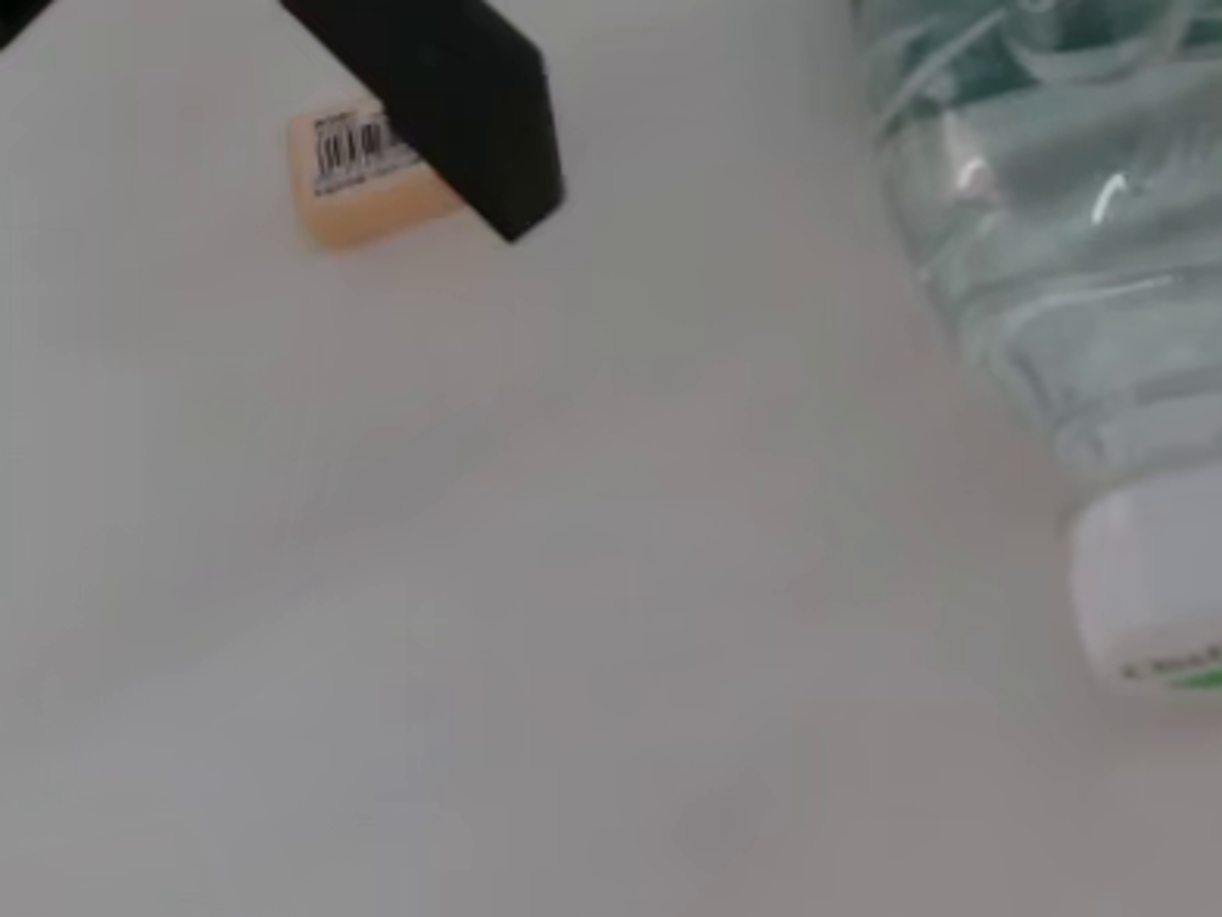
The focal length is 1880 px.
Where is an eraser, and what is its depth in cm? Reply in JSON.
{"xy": [369, 173], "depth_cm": 30.6}
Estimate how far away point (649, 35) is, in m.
0.32
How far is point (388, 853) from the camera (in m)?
0.26
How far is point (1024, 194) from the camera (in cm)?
23.1
